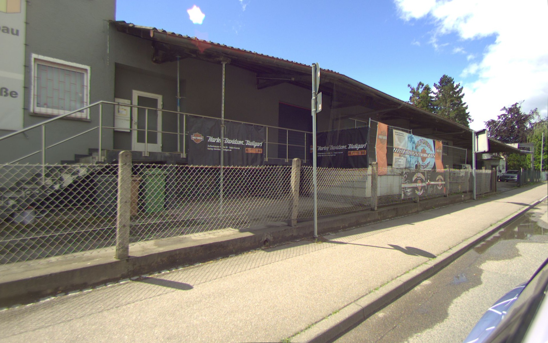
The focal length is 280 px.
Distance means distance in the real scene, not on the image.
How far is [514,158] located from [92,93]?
72933 mm

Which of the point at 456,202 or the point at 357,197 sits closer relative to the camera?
the point at 357,197

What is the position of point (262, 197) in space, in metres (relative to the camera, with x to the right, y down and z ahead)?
(-0.31, 1.04, 10.66)

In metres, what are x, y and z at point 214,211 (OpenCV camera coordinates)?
(-1.45, 1.08, 7.38)

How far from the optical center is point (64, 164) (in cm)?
727

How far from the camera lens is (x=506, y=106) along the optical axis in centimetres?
6696

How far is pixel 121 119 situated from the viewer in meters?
8.52

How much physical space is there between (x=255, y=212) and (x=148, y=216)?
8.33 ft

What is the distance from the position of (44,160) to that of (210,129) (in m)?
4.15

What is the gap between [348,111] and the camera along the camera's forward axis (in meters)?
15.9

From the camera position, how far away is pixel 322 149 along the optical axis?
423 inches

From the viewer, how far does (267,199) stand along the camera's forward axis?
1002 centimetres

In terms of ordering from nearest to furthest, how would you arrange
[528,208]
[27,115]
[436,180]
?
1. [27,115]
2. [436,180]
3. [528,208]

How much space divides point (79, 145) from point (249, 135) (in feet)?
15.4

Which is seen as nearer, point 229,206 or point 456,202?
point 229,206

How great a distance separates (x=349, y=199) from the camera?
9.91 m

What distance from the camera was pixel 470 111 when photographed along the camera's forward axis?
61.8m

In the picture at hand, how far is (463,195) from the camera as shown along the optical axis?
41.7 feet

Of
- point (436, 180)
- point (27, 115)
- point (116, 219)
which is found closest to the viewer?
point (116, 219)

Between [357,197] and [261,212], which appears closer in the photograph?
[261,212]

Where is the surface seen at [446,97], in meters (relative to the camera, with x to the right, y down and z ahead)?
(38.65, -14.98, 62.06)

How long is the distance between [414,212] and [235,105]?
719 cm

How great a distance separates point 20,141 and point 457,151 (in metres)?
39.1
